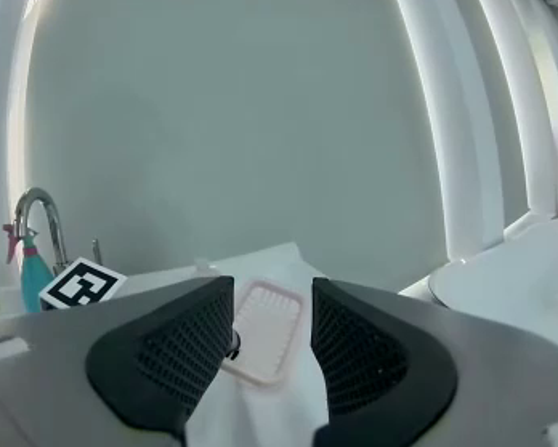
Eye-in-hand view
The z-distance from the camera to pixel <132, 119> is 57 cm.
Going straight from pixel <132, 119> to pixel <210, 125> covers 23 cm.
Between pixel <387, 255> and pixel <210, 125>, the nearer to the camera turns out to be pixel <210, 125>.
